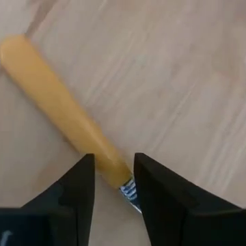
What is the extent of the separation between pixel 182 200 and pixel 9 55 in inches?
3.70

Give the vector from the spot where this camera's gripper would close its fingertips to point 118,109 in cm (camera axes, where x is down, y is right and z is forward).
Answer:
(-2.7, 0.2, 1.2)

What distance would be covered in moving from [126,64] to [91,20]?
0.031 m

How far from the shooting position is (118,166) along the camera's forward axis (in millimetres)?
105

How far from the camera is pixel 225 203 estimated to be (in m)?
0.065

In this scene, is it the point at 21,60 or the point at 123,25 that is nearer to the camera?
the point at 21,60

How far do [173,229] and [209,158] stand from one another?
0.073m

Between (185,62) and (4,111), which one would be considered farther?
(185,62)

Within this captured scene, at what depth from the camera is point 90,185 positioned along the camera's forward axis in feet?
0.269

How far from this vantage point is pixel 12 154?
0.103m

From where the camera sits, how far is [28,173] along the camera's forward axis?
0.104 m

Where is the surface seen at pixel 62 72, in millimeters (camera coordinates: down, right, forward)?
(-27, -32, 115)

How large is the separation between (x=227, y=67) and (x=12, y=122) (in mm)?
124

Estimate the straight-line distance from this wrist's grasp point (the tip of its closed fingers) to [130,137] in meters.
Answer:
0.018

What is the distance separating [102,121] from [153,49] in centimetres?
5.1

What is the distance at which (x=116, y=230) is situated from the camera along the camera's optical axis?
115 mm

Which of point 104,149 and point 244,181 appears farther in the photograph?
point 244,181

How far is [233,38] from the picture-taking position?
142 millimetres

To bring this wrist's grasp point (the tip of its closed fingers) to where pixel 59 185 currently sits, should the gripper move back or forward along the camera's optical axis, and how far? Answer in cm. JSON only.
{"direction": "back", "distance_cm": 4.1}

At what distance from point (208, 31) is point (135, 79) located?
54mm

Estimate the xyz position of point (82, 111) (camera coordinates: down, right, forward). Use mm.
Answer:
(-5, -20, 105)

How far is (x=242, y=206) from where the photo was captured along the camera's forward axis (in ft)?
0.437

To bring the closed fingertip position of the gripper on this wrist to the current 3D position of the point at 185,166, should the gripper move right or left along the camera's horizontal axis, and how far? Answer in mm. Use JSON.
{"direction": "right", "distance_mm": 38}

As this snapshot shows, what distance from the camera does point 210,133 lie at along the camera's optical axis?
133mm

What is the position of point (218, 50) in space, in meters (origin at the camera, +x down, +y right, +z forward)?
(-0.042, 0.055, 0.139)
